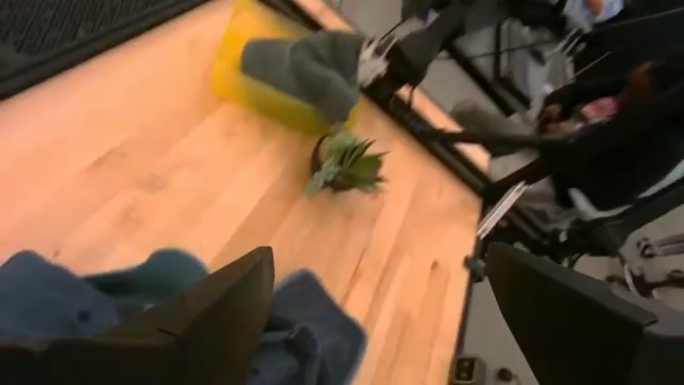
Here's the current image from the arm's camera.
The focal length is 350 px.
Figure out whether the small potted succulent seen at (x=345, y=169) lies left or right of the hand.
In this image, the small potted succulent seen at (x=345, y=169) sits on the gripper's left.
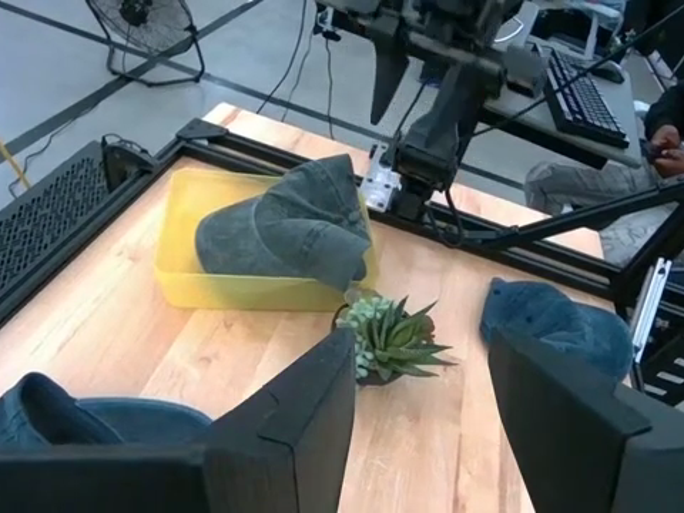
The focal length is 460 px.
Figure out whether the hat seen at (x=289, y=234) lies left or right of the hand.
In this image, the hat seen at (x=289, y=234) sits on the gripper's left.
